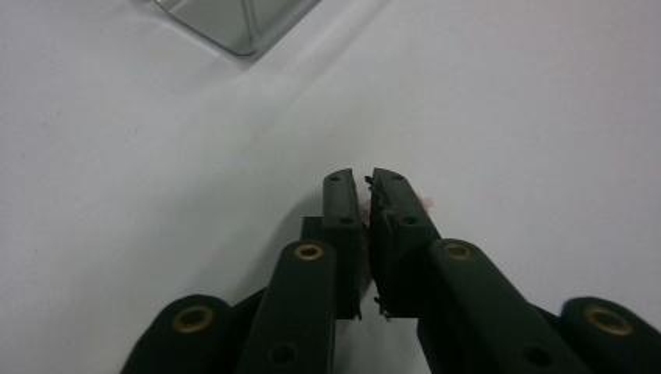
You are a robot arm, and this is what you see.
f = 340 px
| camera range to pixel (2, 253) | 10.4 cm |
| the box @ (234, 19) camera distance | 14.4 cm |
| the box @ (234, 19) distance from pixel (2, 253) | 11.7 cm |
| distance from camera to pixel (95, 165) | 11.7 cm |
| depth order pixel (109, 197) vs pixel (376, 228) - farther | pixel (109, 197) |
